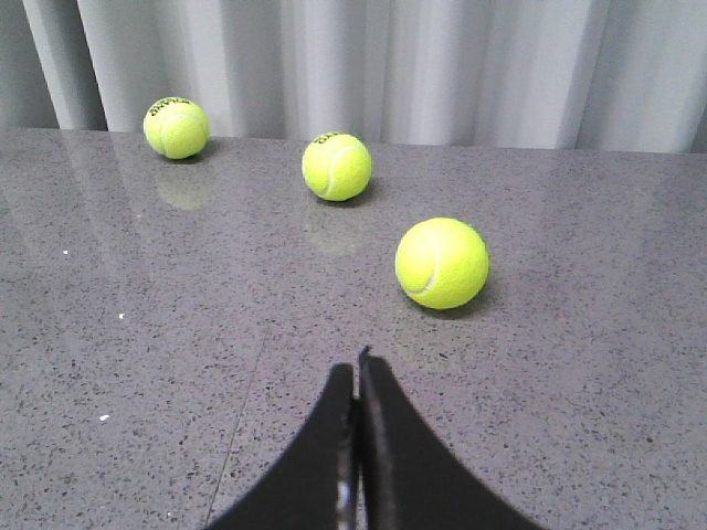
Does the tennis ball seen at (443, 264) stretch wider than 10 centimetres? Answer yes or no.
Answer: No.
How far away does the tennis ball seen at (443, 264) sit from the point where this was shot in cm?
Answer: 36.8 centimetres.
